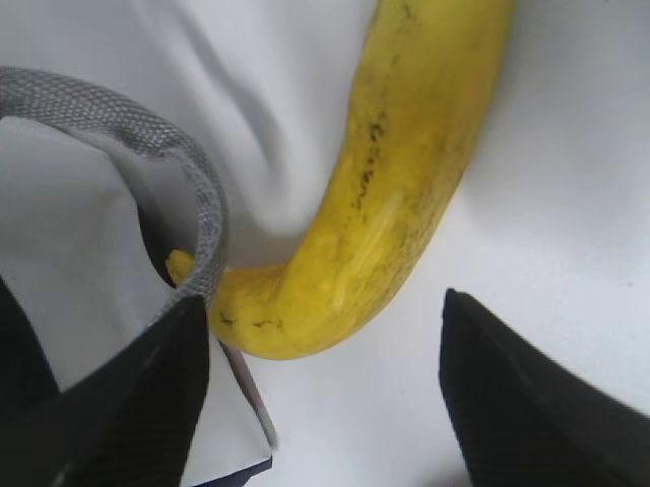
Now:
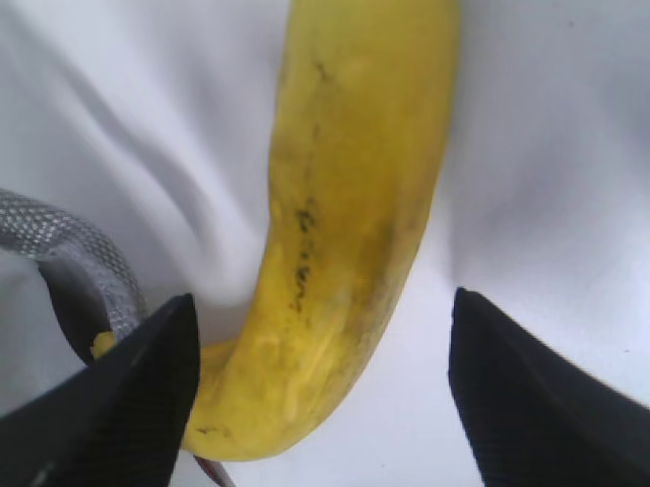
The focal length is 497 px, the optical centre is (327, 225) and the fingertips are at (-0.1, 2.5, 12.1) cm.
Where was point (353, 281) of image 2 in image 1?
[406, 183]
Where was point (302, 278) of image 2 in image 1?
[365, 180]
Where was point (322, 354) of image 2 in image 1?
[372, 248]
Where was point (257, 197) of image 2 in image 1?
[328, 135]
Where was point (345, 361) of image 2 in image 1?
[390, 259]
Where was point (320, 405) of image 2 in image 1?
[363, 299]
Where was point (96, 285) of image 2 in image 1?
[192, 184]
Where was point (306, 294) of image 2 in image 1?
[367, 194]
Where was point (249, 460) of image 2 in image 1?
[290, 357]
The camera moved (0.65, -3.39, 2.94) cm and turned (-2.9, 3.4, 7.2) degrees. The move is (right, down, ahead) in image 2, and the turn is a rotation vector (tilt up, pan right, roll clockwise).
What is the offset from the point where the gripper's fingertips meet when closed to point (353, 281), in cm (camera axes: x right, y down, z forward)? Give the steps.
In image 1: (406, 183)
Lens distortion: small
Corrected for the turn = (406, 183) rotated by (2.9, -3.4, -7.2) degrees = (369, 150)
Shift in y = 150 - 281 = -131 px
Pixels from centre = 150 - 225 = -75 px
Depth = (focal length * move down - pixels from centre * move ahead) / shift = (497 * (-3.39) - (-75) * 2.94) / (-131) = (-1684.83 - (-220.5)) / (-131) = -1464.33 / (-131) = 11.2 cm
Right of the camera = (x - centre x) * depth / focal length = (353 - 327) * 11.2 / 497 = 0.6 cm
Down from the camera = (y - centre y) * depth / focal length = (281 - 225) * 11.2 / 497 = 1.3 cm
Offset = (right, down, depth) - fingertips = (0.6, 1.3, 11.2) - (-0.1, 2.5, 12.1) = (0.7, -1.2, -0.9) cm
Is that point where the fingertips would close? maybe
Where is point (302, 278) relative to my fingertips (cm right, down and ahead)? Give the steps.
In image 1: (365, 180)
Lens distortion: small
Corrected for the turn = (365, 180) rotated by (2.9, -3.4, -7.2) degrees = (328, 152)
Shift in y = 152 - 278 = -126 px
Pixels from centre = 152 - 225 = -73 px
Depth = (focal length * move down - pixels from centre * move ahead) / shift = (497 * (-3.39) - (-73) * 2.94) / (-126) = (-1684.83 - (-214.62)) / (-126) = -1470.21 / (-126) = 11.7 cm
Right of the camera = (x - centre x) * depth / focal length = (302 - 327) * 11.7 / 497 = -0.6 cm
Down from the camera = (y - centre y) * depth / focal length = (278 - 225) * 11.7 / 497 = 1.2 cm
Offset = (right, down, depth) - fingertips = (-0.6, 1.2, 11.7) - (-0.1, 2.5, 12.1) = (-0.5, -1.3, -0.4) cm
Is that point where the fingertips would close? maybe
